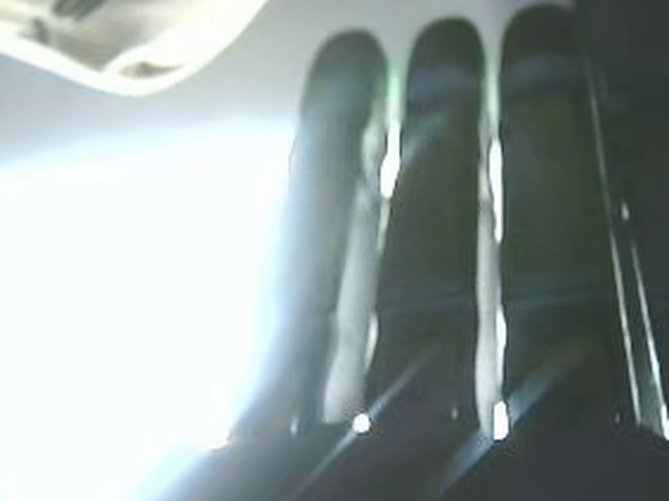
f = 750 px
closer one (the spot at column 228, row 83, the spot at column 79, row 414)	The spot at column 228, row 83
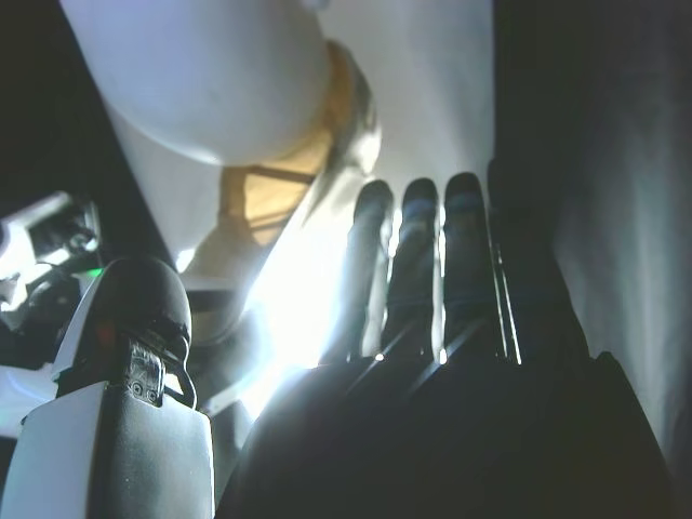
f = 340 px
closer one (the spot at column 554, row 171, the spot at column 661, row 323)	The spot at column 661, row 323
